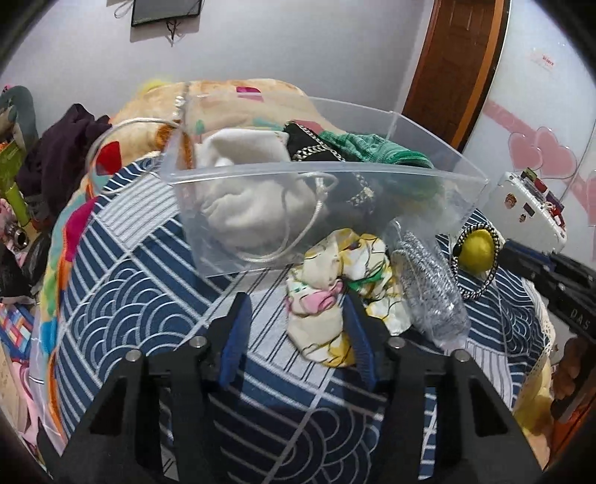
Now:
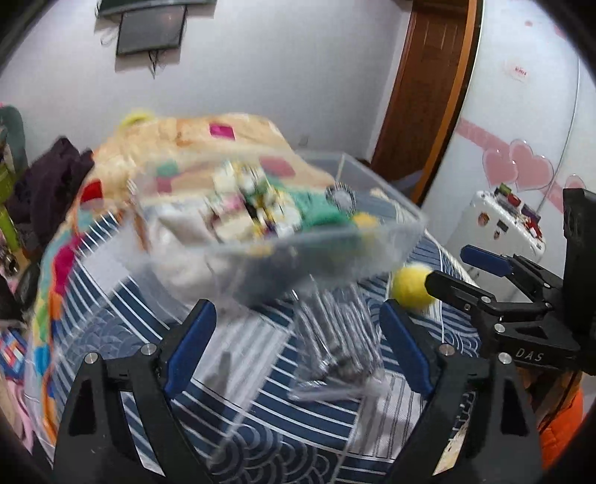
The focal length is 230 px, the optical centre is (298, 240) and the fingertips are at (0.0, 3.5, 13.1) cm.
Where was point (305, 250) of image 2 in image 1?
[389, 187]
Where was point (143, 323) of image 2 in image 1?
[177, 280]
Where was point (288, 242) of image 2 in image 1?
[377, 170]
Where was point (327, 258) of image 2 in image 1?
[400, 206]
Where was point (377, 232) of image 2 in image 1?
[449, 180]
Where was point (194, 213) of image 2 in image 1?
[263, 131]
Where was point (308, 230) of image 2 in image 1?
[391, 164]
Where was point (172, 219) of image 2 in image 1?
[234, 139]
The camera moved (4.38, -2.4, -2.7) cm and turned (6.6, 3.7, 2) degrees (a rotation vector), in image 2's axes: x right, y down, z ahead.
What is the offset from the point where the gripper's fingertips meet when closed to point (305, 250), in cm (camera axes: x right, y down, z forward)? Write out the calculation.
Match in image 1: (389, 187)
Lens distortion: too large to triangulate
Depth ≈ 15.7 cm
Right of the camera = (x - centre x) · depth / focal length = (305 - 298) · 15.7 / 230 = 0.5 cm
Down from the camera = (y - centre y) · depth / focal length = (250 - 240) · 15.7 / 230 = 0.7 cm
From the fingertips = (right, down, depth) - fingertips = (0.5, 0.7, 15.7) - (0.0, 3.5, 13.1) = (0.5, -2.8, 2.6) cm
Between the fingers? no
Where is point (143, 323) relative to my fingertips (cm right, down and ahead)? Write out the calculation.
Match in image 1: (177, 280)
Lens distortion: too large to triangulate
Depth ≈ 14.0 cm
Right of the camera ≈ -12.1 cm
Down from the camera ≈ 6.4 cm
From the fingertips = (right, down, depth) - fingertips = (-12.1, 6.4, 14.0) - (0.0, 3.5, 13.1) = (-12.1, 2.9, 0.9) cm
Between the fingers? no
